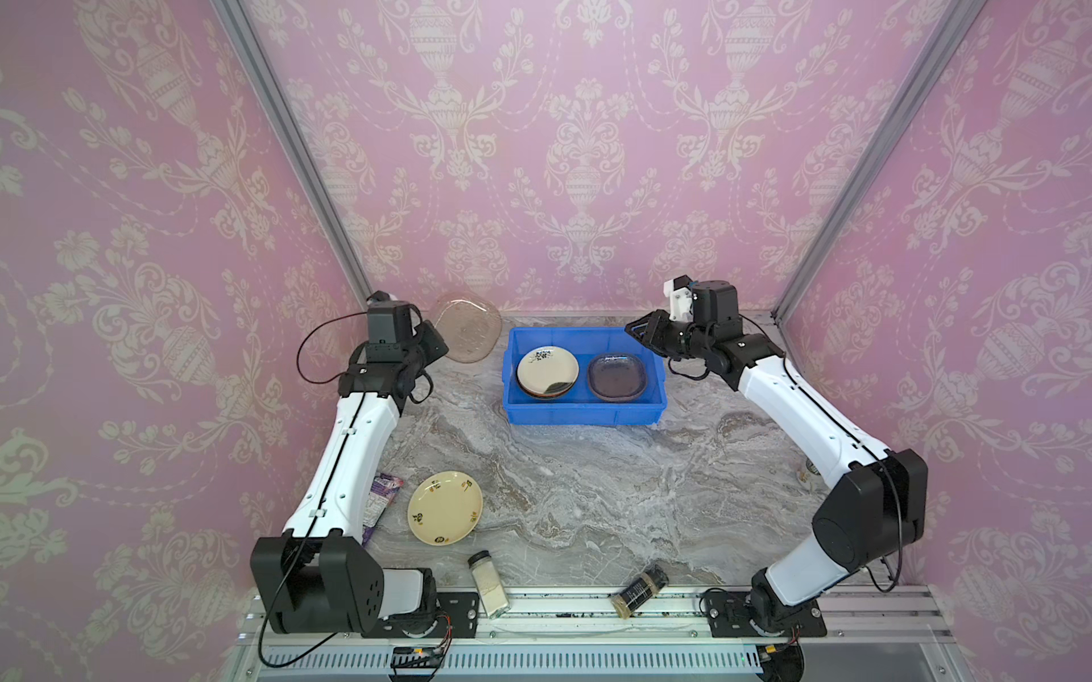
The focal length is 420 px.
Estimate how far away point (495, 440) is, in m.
0.983
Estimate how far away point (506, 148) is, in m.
0.898
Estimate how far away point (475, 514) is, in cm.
86.3
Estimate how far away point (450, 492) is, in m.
0.896
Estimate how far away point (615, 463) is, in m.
0.943
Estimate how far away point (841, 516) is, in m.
0.460
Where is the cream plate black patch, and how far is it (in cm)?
(547, 370), 106.4 cm
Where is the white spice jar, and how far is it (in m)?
(493, 595), 0.748 m
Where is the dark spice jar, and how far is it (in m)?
(654, 579), 0.764 m
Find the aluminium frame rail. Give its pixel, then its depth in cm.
(530, 612), 76.9 cm
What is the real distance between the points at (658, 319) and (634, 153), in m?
0.416
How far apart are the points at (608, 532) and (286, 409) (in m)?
0.710
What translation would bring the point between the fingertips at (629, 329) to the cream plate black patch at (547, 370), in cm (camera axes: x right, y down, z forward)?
-16.7, 9.0, 23.1
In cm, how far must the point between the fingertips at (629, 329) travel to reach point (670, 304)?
10.5
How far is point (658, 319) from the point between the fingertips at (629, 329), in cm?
11.2
